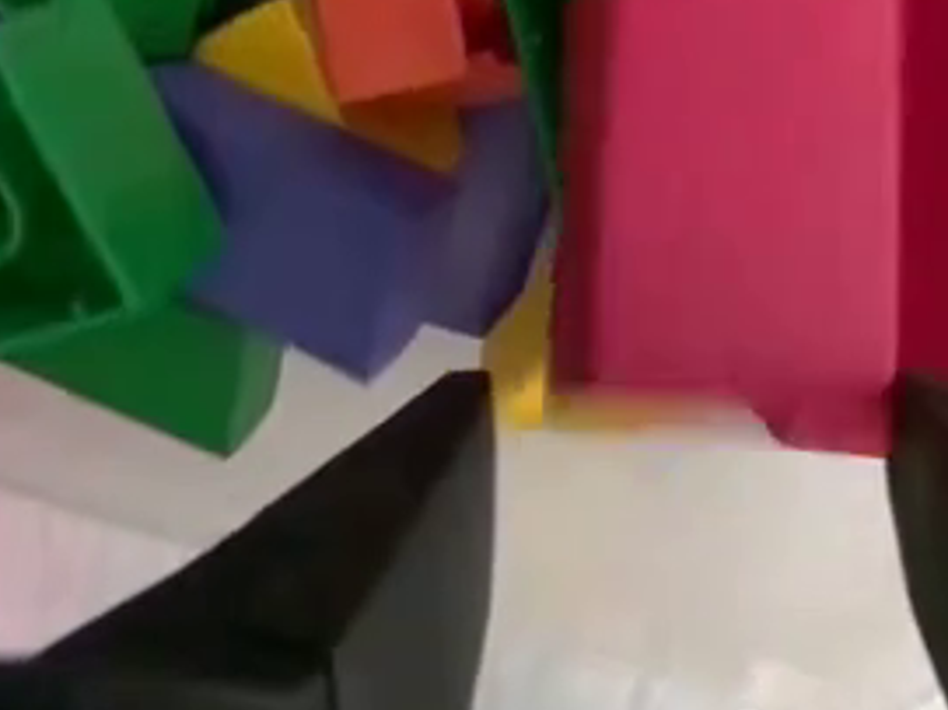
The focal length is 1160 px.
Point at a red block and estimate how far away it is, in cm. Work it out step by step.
Pixel: (736, 15)
Edge pixels: (573, 80), (898, 96)
Size in the image = √((898 − 573)² + (96 − 80)²) = 325 px
True size ≈ 3.0 cm
Depth = focal length × true size / size in the image = 1160 × 3.0 / 325 = 10.7 cm
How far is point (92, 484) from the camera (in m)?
0.22
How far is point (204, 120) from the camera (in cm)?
13.4
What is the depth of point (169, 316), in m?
0.15
